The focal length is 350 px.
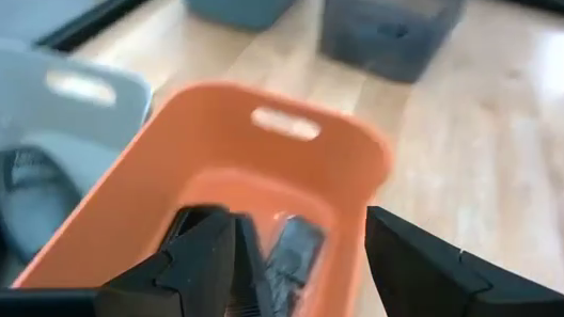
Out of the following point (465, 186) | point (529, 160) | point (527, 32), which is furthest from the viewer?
point (527, 32)

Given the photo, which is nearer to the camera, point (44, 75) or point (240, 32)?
point (44, 75)

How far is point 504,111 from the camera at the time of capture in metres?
0.386

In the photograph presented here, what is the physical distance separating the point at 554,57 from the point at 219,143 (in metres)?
0.481

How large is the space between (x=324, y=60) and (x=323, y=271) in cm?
25.8

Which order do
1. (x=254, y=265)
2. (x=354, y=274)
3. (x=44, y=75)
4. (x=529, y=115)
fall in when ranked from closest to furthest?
(x=354, y=274), (x=254, y=265), (x=44, y=75), (x=529, y=115)

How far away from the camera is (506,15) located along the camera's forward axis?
54.4cm

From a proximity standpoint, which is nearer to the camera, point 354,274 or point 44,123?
point 354,274

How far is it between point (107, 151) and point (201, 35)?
0.655 feet

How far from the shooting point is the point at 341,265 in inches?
8.58

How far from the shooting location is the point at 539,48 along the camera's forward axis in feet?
1.597

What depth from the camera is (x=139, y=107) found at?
0.786 feet

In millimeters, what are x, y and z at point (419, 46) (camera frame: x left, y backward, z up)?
(-139, -358, 114)

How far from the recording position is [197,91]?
23.1 cm

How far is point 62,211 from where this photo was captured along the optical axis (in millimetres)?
204

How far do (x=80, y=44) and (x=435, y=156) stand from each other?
389 millimetres

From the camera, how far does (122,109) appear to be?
9.77 inches

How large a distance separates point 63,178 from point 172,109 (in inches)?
3.61

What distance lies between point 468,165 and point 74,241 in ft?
1.046

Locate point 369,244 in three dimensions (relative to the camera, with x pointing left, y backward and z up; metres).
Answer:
(-0.025, -0.103, -0.025)

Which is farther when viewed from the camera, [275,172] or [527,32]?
[527,32]

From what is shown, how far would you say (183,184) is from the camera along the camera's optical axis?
10.18 inches

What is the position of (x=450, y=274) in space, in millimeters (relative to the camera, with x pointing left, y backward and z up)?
(-31, -65, -22)
